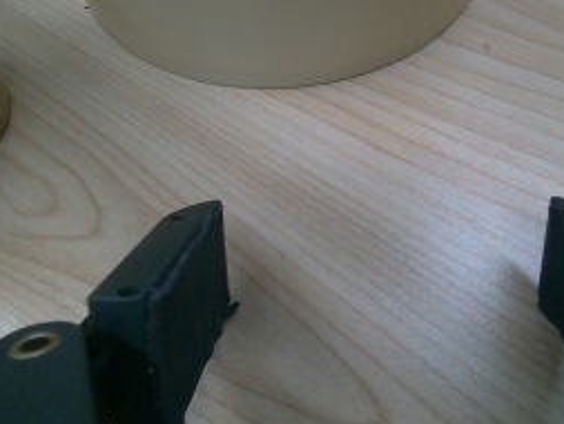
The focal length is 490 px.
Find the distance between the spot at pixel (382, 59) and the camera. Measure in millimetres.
132 millimetres
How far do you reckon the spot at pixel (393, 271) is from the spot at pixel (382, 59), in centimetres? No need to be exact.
6 centimetres
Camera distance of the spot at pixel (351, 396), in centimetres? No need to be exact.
9 centimetres
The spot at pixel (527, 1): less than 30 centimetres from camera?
yes
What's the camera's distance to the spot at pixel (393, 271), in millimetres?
106 millimetres
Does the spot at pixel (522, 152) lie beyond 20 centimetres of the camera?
no
